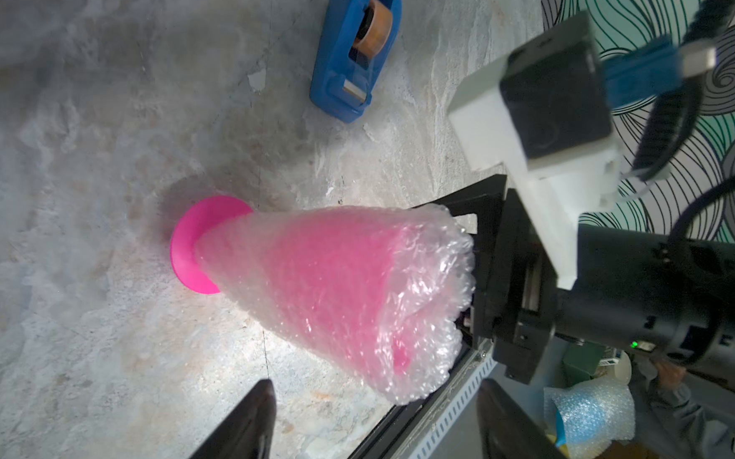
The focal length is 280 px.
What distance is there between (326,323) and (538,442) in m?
0.073

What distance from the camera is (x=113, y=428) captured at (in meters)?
0.218

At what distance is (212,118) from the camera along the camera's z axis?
0.232m

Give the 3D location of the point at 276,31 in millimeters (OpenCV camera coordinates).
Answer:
(-80, -165, 251)

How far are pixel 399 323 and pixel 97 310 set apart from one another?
0.231 meters

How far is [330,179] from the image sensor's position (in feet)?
0.967

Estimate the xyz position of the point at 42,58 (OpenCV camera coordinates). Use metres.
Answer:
(-0.201, -0.100, 0.181)

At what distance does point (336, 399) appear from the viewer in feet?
1.078

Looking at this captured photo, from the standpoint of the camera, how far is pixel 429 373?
0.361ft

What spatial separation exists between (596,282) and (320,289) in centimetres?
13.0

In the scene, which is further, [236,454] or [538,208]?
[538,208]

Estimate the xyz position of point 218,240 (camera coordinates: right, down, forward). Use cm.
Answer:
(-10.0, 0.7, 19.3)

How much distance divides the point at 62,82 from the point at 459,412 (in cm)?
57.8

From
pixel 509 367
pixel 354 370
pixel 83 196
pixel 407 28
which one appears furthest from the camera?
pixel 407 28

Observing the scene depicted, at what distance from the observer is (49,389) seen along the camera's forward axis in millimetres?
197

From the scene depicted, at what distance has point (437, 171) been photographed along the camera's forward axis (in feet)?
1.250

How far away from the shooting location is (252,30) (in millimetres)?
241

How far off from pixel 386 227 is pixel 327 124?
213 millimetres

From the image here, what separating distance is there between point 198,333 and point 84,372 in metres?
0.070

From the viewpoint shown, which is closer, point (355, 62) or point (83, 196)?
point (83, 196)

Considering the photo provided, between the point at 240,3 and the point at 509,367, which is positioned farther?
the point at 240,3

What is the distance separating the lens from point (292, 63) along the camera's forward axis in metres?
0.262

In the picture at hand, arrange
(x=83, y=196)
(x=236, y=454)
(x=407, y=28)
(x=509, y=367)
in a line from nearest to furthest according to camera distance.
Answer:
1. (x=236, y=454)
2. (x=509, y=367)
3. (x=83, y=196)
4. (x=407, y=28)
